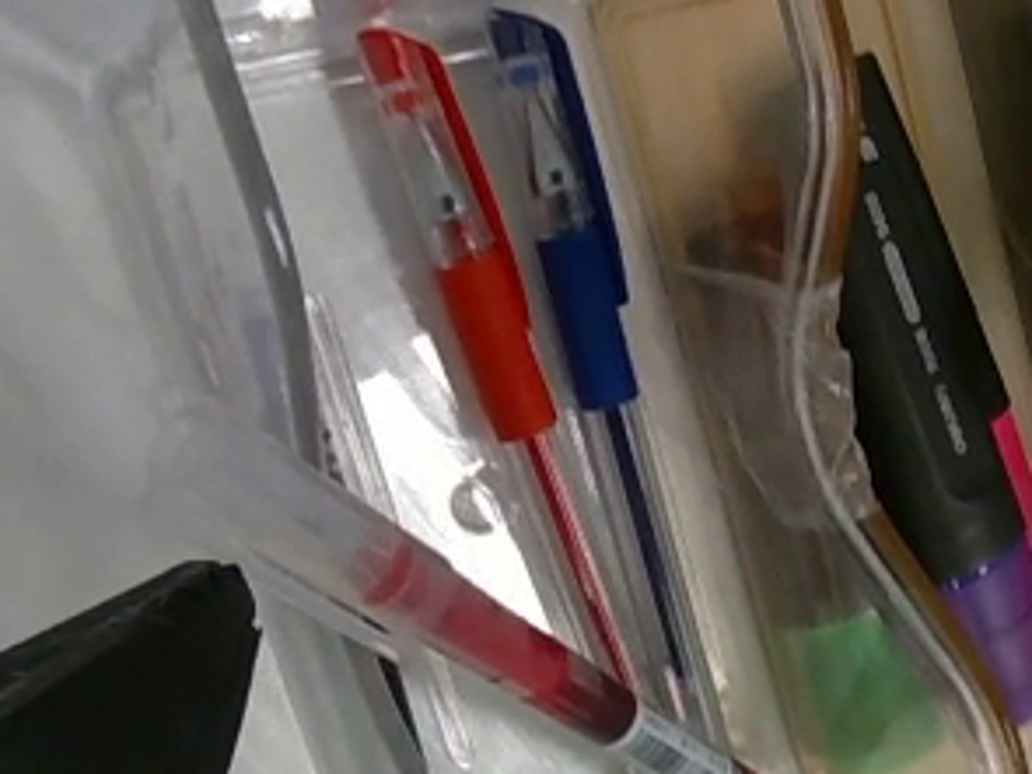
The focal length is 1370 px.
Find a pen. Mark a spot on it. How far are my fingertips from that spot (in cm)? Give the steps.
Where the fingertips would meet: at (652, 589), depth ≈ 14.9 cm
Pen: at (575, 236), depth ≈ 22.0 cm
Ahead = object depth - fingertip depth = 22.0 - 14.9 = 7.1 cm
Right of the fingertips ≈ -1.5 cm
Down from the fingertips ≈ -4.9 cm
Distance = sqrt(ahead^2 + right^2 + down^2) = sqrt(7.1^2 + (-1.5)^2 + (-4.9)^2) = 8.8 cm
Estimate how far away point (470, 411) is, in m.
0.219
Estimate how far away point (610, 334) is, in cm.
22.5
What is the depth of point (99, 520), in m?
0.190
